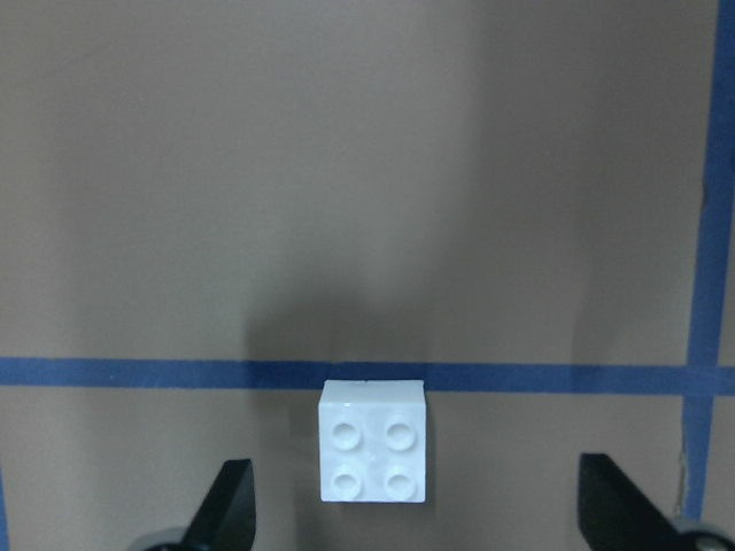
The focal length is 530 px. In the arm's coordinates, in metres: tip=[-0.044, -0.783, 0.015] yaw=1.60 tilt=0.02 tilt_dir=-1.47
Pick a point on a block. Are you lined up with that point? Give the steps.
Block: pixel (371, 419)
Where the gripper would land: (411, 468)
Gap right in the picture ≈ -0.012 m
Gap up in the picture ≈ 0.016 m
Picture right, in the arm's axes = (cos(yaw), sin(yaw)) = (cos(1.60), sin(1.60)) = (-0.029, 1.000)
Picture up, in the arm's axes = (-sin(yaw), cos(yaw)) = (-1.000, -0.029)
Move = gap right × picture right + gap up × picture up = -0.012 × (-0.029, 1.000) + 0.016 × (-1.000, -0.029) = (-0.016, -0.012) m
Goal = tip + move = (-0.044, -0.783) + (-0.016, -0.012) = (-0.060, -0.795) m
Distance to move = √((-0.016)² + (-0.012)²) = 0.02000 m
Lined up (within 0.02 m)? 0.02000 ≥ 0.02, so no
